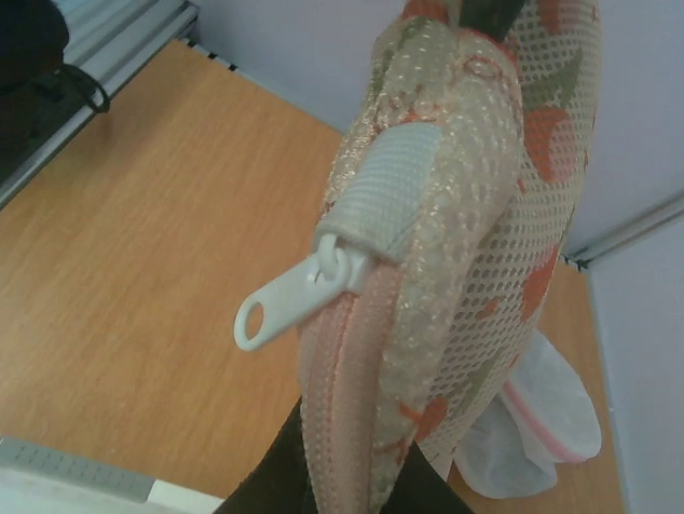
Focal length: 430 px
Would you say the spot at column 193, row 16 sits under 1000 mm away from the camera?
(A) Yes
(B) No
(A)
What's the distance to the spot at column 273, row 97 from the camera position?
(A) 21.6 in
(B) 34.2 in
(A)
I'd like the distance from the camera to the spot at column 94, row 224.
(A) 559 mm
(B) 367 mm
(B)
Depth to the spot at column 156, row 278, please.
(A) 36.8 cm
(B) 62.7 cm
(A)
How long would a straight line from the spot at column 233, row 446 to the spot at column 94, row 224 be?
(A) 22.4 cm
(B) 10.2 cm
(A)
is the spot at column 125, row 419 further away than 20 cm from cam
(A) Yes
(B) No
(A)
